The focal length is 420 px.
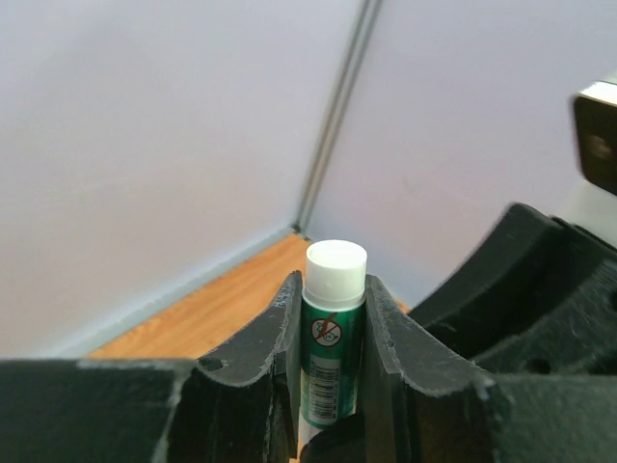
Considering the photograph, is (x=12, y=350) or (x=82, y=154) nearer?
(x=82, y=154)

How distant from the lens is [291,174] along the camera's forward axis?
852mm

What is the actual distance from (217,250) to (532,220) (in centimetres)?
66.5

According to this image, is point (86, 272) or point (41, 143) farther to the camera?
point (86, 272)

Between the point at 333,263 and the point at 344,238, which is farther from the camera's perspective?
the point at 344,238

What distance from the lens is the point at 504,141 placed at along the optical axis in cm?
69.6

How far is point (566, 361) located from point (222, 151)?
58.0 cm

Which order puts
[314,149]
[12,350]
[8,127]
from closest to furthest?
[8,127] < [12,350] < [314,149]

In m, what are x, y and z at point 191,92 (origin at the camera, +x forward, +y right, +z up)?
(0.530, -0.144, 0.173)

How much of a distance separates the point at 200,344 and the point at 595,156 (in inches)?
23.33

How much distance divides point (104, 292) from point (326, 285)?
55.4cm

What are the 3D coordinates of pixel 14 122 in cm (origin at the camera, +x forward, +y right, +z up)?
(38.4, -25.7, 9.6)

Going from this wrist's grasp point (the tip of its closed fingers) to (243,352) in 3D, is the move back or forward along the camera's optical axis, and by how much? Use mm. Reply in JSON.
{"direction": "back", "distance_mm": 67}

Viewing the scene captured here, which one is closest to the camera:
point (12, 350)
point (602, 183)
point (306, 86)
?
point (602, 183)

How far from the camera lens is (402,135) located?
2.605ft

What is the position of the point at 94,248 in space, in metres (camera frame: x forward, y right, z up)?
(0.532, -0.262, -0.021)

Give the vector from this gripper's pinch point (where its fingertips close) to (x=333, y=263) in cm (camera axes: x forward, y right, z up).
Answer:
(-3.4, -0.3, 1.0)

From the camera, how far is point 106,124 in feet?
1.504

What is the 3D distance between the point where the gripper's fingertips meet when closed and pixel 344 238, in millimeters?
810

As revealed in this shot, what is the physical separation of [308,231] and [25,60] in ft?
2.267

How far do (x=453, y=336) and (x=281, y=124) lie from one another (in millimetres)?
627

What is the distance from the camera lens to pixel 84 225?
0.502 m

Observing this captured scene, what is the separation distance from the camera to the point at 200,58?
1.687 ft

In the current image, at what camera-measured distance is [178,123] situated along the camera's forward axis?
541 mm

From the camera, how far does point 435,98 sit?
736mm

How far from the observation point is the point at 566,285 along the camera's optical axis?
0.146m

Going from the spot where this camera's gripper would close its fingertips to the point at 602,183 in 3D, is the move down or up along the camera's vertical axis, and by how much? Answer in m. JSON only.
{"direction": "up", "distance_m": 0.037}
